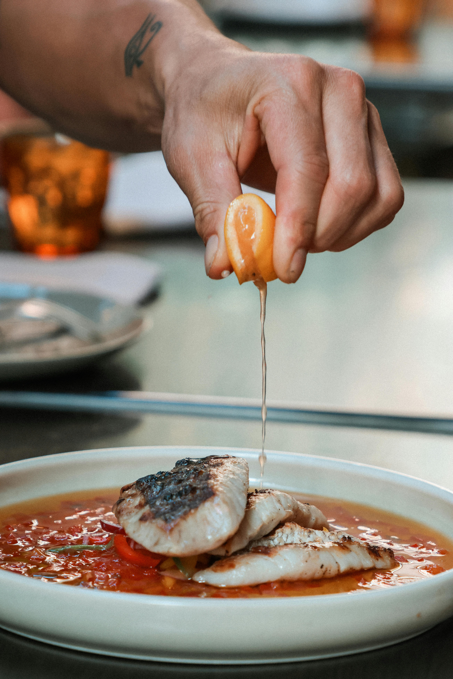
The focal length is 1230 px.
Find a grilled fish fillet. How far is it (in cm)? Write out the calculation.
Location: (296, 558)
Endpoints: (195, 573), (391, 550)
Apparent span = √((391 - 195)² + (573 - 550)²) = 197 px
True span ≈ 9.0 cm
Depth = focal length × true span / apparent span = 1230 × 9.0 / 197 = 56.2 cm
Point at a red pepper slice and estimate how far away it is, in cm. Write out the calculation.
Location: (136, 553)
Endpoints: (114, 543), (157, 564)
Apparent span = √((157 - 114)² + (564 - 543)²) = 48 px
True span ≈ 2.2 cm
Depth = focal length × true span / apparent span = 1230 × 2.2 / 48 = 56.4 cm
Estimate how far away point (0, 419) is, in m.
0.799
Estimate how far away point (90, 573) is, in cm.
56.6
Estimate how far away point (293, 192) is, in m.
0.632
